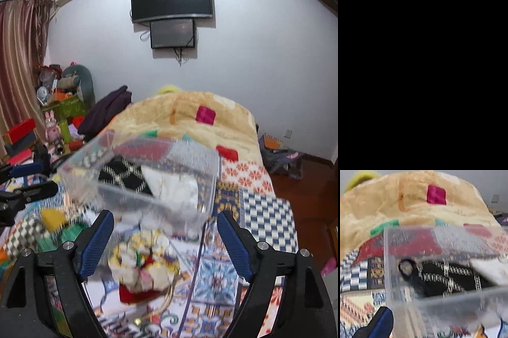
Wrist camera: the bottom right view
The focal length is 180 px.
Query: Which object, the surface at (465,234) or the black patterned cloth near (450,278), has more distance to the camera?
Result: Out of the surface at (465,234) and the black patterned cloth near (450,278), the one further from the camera is the surface at (465,234).
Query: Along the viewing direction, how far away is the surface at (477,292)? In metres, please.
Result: The surface at (477,292) appears at a camera distance of 0.178 metres.
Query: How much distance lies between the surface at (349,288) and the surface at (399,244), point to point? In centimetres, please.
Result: The surface at (349,288) and the surface at (399,244) sit about 11.5 centimetres from each other.
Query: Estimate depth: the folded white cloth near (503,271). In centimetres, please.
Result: The range from the camera to the folded white cloth near (503,271) is 26.3 centimetres.
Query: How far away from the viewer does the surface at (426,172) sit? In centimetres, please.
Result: The range from the camera to the surface at (426,172) is 75.6 centimetres.
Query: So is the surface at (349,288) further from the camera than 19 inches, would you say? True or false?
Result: false
